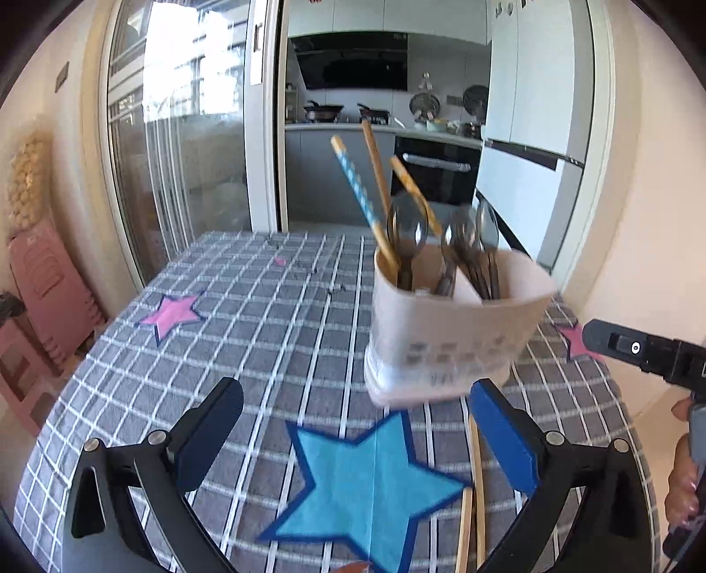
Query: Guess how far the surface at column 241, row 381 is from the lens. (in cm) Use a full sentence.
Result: The z-distance from the camera to the surface at column 241, row 381 is 26 centimetres.
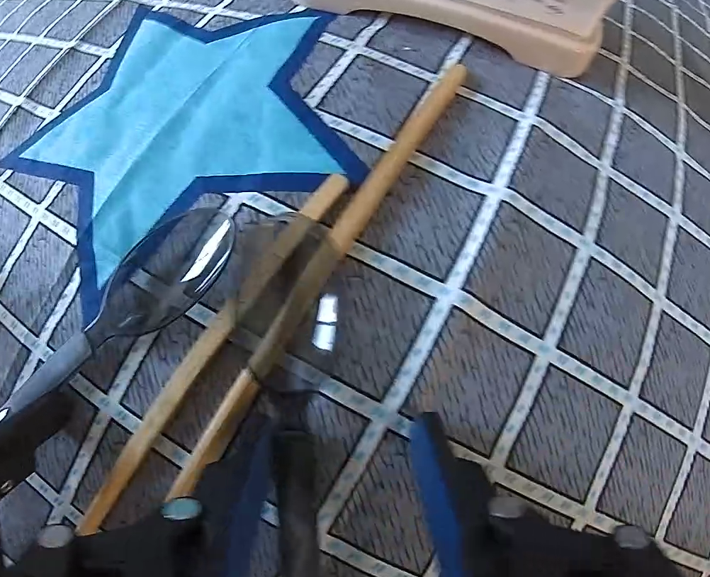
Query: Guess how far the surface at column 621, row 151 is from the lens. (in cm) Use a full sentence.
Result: The z-distance from the camera to the surface at column 621, row 151 is 16 centimetres.
